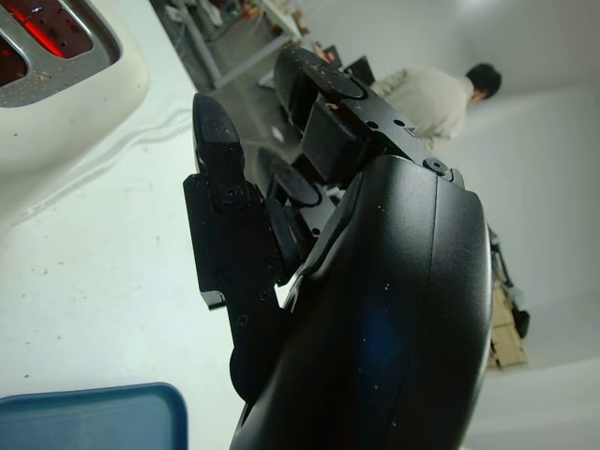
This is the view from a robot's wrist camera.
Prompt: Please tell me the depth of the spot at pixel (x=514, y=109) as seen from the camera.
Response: Approximately 3.01 metres.

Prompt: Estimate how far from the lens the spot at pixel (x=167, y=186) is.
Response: Approximately 0.36 metres.

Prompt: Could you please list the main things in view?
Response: A white toaster, a blue tray, a white table, a black robotic gripper and a person in the background are in view.

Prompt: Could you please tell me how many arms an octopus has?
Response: An octopus has eight arms.

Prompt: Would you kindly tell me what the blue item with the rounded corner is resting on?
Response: The white table.

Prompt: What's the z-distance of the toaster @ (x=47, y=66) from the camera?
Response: Approximately 0.10 metres.

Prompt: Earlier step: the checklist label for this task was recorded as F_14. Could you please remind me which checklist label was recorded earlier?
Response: F_14.

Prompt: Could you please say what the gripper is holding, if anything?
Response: It isn't holding anything.

